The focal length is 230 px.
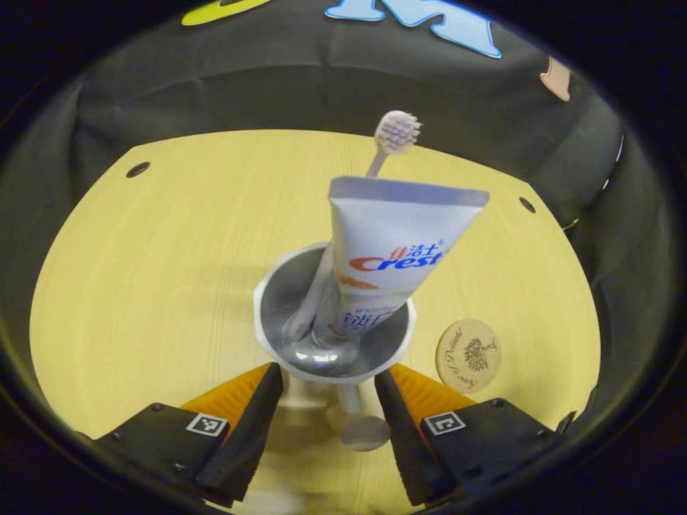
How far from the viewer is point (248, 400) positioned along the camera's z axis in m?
0.085

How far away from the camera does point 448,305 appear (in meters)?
0.247

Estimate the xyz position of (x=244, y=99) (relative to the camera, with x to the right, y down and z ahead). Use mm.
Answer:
(-219, -423, 371)

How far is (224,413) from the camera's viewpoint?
69 mm

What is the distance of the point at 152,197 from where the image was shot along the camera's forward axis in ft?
0.889

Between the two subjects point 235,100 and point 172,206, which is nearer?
point 172,206

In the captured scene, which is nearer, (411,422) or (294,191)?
(411,422)

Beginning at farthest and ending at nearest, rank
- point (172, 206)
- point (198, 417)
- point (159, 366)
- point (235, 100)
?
1. point (235, 100)
2. point (172, 206)
3. point (159, 366)
4. point (198, 417)

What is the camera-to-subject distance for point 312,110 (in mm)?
415

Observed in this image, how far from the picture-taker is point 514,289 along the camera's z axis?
28.3 cm

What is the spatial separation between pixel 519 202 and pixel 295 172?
0.555 metres

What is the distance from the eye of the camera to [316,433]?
0.146 meters

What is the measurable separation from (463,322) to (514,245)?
0.240m

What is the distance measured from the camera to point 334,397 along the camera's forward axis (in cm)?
17.2

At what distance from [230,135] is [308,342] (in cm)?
51.4

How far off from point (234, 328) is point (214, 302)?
0.124 feet

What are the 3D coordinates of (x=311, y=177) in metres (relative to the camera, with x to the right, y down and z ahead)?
(-0.048, -0.143, 0.337)

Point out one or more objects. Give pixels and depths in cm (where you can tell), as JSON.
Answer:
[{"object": "round wooden coaster", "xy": [469, 345], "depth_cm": 21.9}, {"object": "toothpaste tube", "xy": [394, 250]}, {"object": "toothbrush", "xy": [397, 130]}, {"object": "wooden desktop", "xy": [159, 250], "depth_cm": 22.1}, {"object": "white cup", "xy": [330, 336]}]
